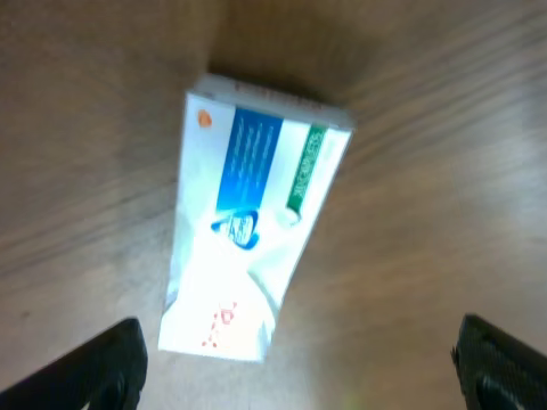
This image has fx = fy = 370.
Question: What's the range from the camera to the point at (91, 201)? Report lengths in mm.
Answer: 161

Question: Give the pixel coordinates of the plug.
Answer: Plug not found

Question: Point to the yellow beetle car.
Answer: Can't see any yellow beetle car

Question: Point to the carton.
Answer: (252, 216)

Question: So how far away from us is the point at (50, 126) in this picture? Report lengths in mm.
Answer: 143

